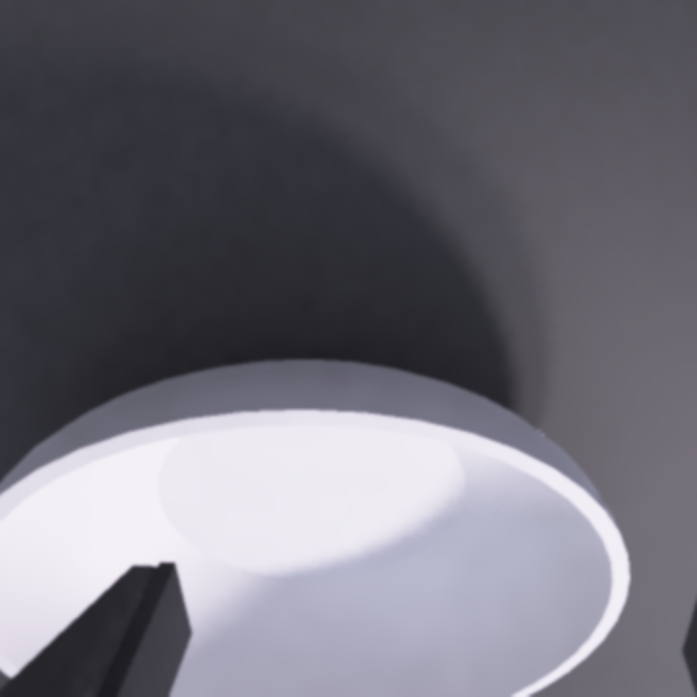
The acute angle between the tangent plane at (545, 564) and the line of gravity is 41 degrees.
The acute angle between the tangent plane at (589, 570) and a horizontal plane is 71 degrees.
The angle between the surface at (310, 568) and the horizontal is 0 degrees.
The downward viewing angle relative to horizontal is 48 degrees.
